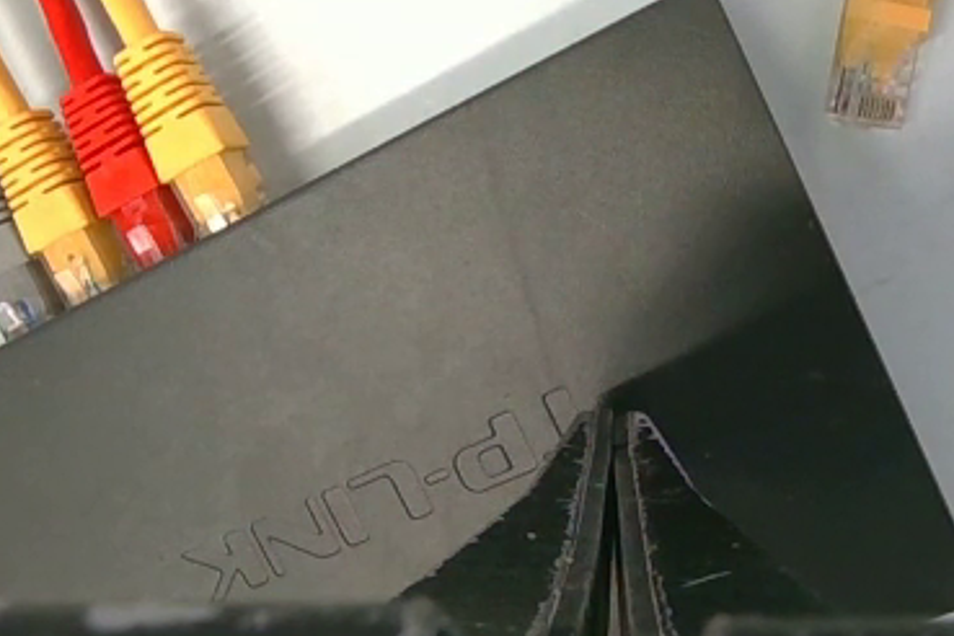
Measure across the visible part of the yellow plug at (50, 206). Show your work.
Physical size ≈ 1.3 cm
Opposite edges: (17, 224), (84, 190)
Size in the image = sqrt((84 - 17)^2 + (224 - 190)^2) = 75 px
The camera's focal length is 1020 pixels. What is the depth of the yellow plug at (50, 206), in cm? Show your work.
Distance = focal length * physical size / size in the image = 1020 * 1.3 / 75 = 17.7 cm
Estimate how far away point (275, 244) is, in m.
0.15
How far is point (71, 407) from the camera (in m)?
0.16
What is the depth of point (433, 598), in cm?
8.2
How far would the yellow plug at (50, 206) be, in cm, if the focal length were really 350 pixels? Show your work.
Distance = focal length * physical size / size in the image = 350 * 1.3 / 75 = 6.1 cm
